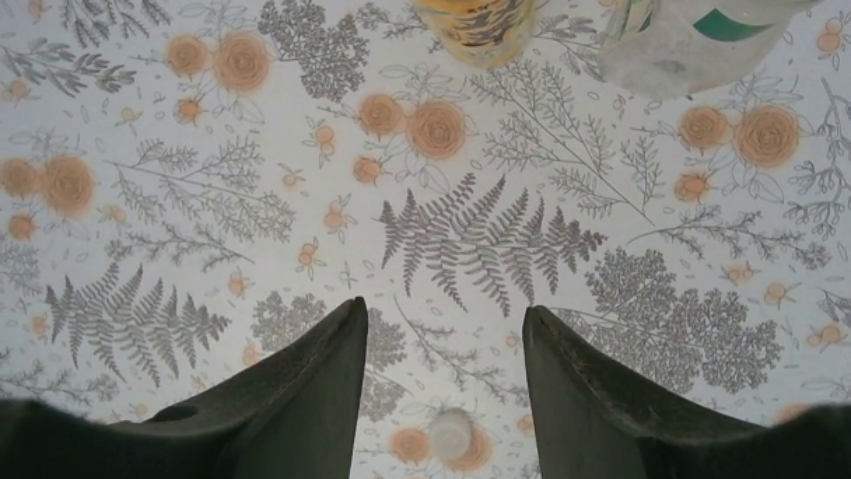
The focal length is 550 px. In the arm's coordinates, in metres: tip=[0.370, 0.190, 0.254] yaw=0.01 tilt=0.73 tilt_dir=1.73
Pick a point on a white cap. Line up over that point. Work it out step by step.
White cap: at (452, 426)
Spot straight below the gripper: (494, 218)
Gap right in the picture ≈ -0.028 m
Gap up in the picture ≈ -0.153 m
Picture right, in the arm's axes = (cos(yaw), sin(yaw)) = (cos(0.01), sin(0.01)) = (1.000, 0.010)
Picture up, in the arm's axes = (-sin(yaw), cos(yaw)) = (-0.010, 1.000)
Move = gap right · picture right + gap up · picture up = -0.028 · (1.000, 0.010) + (-0.153) · (-0.010, 1.000) = (-0.026, -0.153) m
New position = tip + move = (0.370, 0.190) + (-0.026, -0.153) = (0.344, 0.037) m
Distance to move = √((-0.026)² + (-0.153)²) = 0.155 m
Already lined up (within 0.02 m)? 0.155 ≥ 0.02, so no
